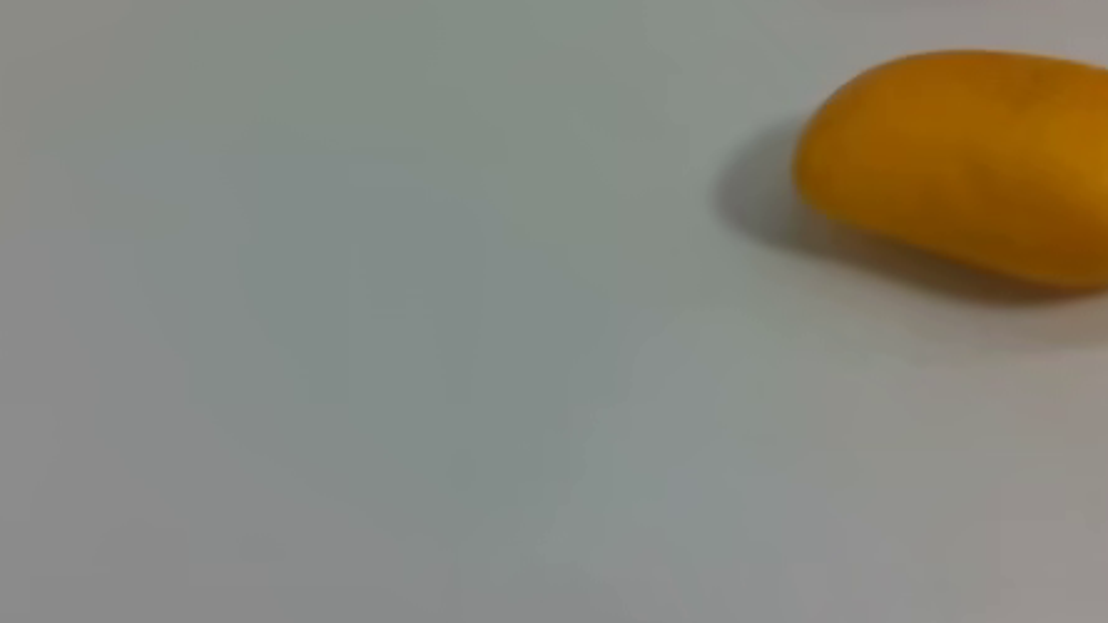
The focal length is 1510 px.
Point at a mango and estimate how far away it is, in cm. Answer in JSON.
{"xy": [1059, 173], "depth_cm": 39.2}
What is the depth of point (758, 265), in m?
0.44
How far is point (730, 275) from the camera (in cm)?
43.9
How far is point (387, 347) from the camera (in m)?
0.43
